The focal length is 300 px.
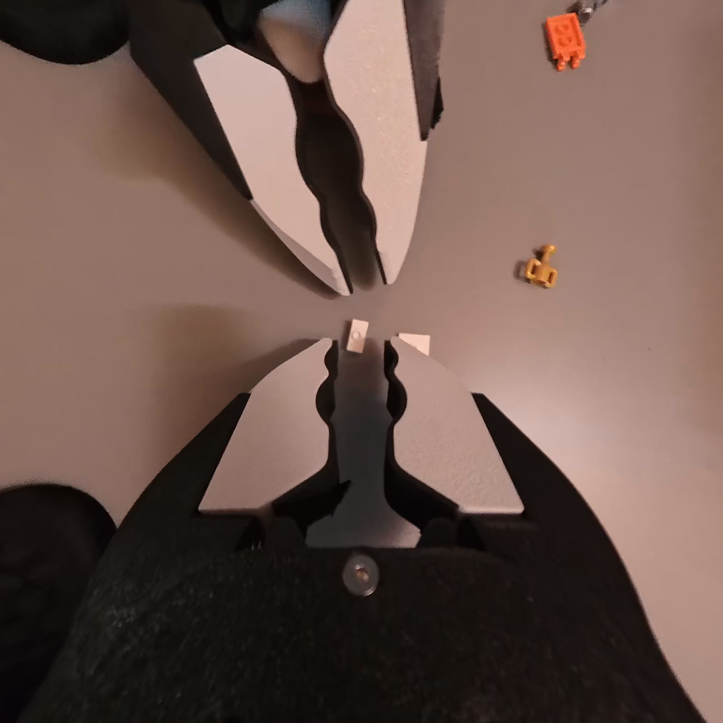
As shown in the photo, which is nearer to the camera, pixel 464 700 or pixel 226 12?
pixel 464 700

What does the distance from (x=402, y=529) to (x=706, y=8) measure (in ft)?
1.083

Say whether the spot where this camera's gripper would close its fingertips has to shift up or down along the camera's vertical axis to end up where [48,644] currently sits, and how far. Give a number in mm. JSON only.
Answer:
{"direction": "down", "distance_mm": 136}

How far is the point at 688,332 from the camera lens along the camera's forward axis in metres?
0.156

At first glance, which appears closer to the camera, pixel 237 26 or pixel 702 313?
pixel 237 26

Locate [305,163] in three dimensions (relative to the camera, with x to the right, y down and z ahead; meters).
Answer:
(-0.022, -0.078, 0.120)

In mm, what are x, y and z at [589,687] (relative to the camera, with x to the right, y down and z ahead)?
(29, 42, 39)

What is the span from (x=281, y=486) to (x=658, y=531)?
191 mm

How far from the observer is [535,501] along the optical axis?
0.211 ft

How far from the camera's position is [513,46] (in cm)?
17.2

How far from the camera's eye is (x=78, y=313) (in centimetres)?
16.9

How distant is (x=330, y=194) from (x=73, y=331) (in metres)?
0.162

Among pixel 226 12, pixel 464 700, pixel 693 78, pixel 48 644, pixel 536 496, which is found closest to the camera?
pixel 464 700

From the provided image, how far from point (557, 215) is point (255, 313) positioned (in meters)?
0.172

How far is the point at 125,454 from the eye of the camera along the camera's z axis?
16.1 cm

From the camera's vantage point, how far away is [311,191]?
0.116 m

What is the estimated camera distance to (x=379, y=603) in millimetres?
46

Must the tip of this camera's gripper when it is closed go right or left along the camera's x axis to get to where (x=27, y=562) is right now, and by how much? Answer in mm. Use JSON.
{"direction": "left", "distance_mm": 154}

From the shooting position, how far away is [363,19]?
0.295ft

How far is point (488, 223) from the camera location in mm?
165

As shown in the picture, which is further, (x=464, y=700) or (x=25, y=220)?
(x=25, y=220)

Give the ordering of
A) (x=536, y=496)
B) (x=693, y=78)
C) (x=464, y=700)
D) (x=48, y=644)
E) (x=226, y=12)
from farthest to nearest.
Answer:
1. (x=693, y=78)
2. (x=48, y=644)
3. (x=226, y=12)
4. (x=536, y=496)
5. (x=464, y=700)

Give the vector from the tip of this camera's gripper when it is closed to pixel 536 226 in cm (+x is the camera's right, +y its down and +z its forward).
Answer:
(9.4, -6.5, 1.9)

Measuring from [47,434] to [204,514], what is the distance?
170 mm

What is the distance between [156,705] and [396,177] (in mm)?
139

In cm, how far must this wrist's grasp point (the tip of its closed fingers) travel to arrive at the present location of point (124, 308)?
13.5

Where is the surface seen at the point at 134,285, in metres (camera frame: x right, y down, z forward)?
(-0.127, -0.042, 0.169)
